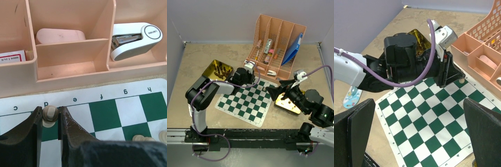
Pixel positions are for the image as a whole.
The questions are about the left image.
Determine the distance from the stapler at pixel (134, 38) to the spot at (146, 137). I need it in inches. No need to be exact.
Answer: Looks like 5 in.
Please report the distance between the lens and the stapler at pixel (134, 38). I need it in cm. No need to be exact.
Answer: The depth is 19 cm.
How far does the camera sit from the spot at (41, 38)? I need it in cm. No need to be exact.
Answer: About 15 cm.
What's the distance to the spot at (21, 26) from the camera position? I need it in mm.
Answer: I'd estimate 148 mm.
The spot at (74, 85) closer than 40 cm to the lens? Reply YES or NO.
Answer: YES
